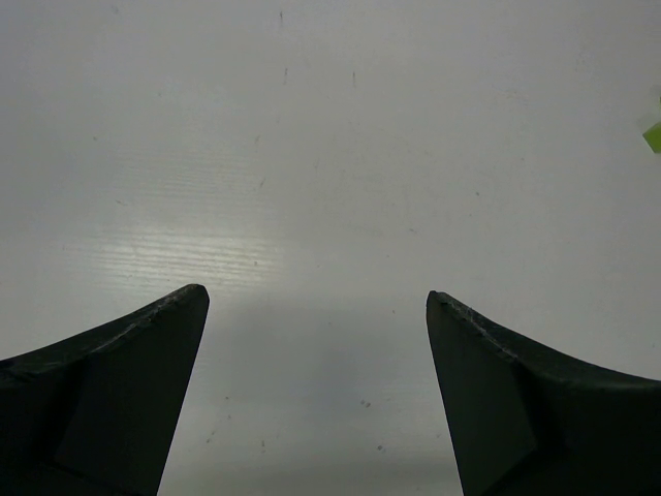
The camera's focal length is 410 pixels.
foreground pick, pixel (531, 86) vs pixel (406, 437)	Pixel (406, 437).
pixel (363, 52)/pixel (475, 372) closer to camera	Pixel (475, 372).
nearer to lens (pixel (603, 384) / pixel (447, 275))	Pixel (603, 384).
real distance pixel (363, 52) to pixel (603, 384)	38.6 centimetres.
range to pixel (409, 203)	38.0 centimetres.
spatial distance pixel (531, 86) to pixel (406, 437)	37.0 centimetres.
